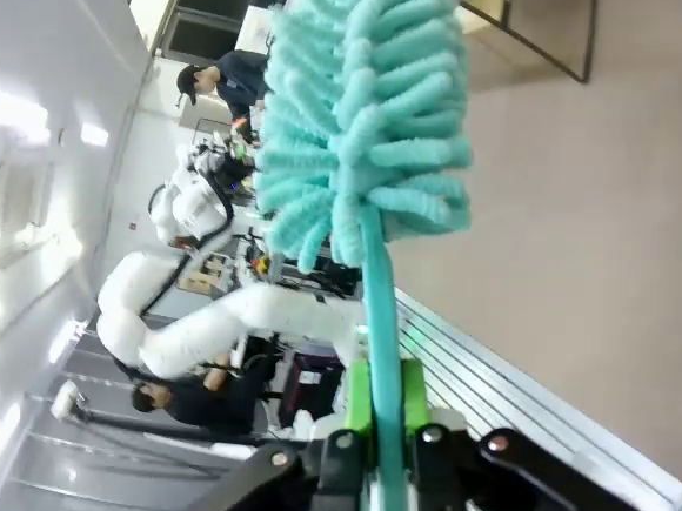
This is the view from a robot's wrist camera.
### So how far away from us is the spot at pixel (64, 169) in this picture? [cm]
335.2 centimeters.

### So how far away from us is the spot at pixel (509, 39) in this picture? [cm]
61.4 centimeters.

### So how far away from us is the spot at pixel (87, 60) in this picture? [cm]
313.6 centimeters.

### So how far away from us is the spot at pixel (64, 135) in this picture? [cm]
314.6 centimeters.

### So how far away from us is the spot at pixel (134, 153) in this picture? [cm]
537.3 centimeters.

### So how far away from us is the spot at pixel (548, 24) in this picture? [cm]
52.4 centimeters.

